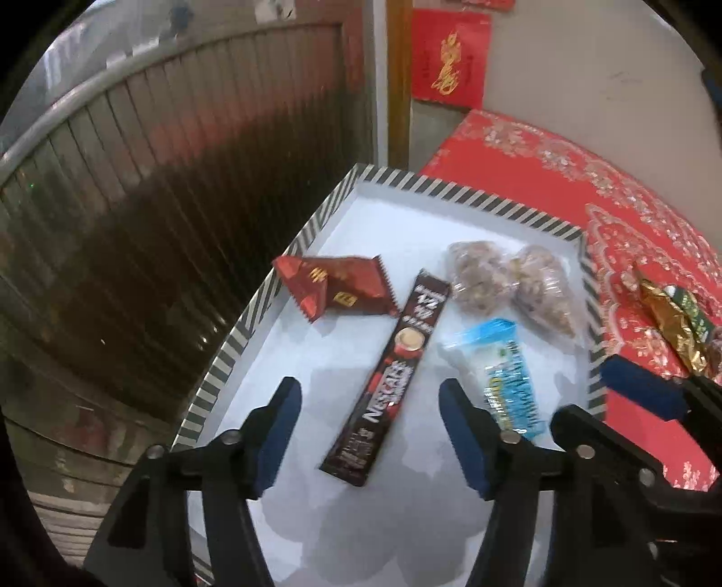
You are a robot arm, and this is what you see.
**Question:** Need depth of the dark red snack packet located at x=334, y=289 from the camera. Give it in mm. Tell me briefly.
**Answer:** The depth is 159mm.

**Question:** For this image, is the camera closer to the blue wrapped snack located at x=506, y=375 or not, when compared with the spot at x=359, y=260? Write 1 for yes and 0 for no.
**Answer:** 1

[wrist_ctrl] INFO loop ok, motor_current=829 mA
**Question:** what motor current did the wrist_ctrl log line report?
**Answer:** The log line reported a motor current of 829 mA.

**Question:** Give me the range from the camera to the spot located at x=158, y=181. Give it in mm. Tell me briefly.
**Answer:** Roughly 203mm from the viewpoint.

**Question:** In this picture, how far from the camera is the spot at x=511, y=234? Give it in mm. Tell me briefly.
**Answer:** The depth is 220mm.

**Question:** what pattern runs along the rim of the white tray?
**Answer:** The rim has dark and white slanted stripes.

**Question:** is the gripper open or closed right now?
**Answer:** Open

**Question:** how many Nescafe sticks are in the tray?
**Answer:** Just one

